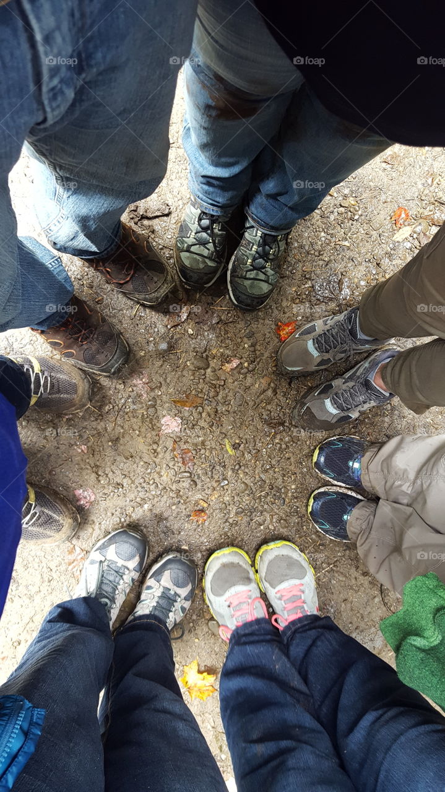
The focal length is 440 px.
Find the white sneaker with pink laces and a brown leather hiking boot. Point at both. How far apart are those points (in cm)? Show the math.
White sneaker with pink laces: pixel (232, 590), depth: about 100.8 cm
Brown leather hiking boot: pixel (88, 340), depth: about 96.9 cm
Gap in the image plane: about 65.0 cm
Depth gap = 100.8 - 96.9 = 3.9 cm
Straight-line distance = sqrt(gap in the image plane^2 + depth gap^2) = sqrt(65.0^2 + 3.9^2) = 65.1 cm
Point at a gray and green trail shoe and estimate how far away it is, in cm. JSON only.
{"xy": [324, 344], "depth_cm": 100.3}
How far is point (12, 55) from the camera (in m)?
0.417
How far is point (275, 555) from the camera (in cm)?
103.9
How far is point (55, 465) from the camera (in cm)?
105.2
